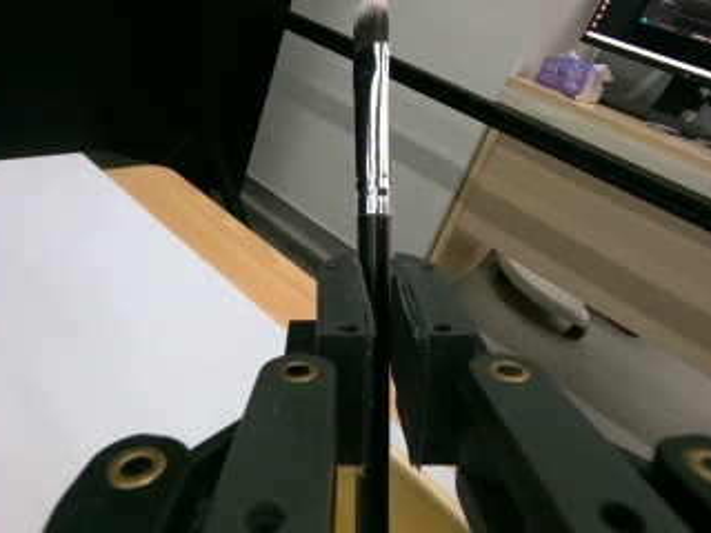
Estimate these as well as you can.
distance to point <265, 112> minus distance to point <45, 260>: 137.2 cm.
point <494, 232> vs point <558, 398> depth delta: 130.3 cm.
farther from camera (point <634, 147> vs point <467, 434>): Point <634, 147>.
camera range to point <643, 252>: 115.1 cm.
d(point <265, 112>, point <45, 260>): 148.1 cm.
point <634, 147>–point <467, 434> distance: 120.6 cm.
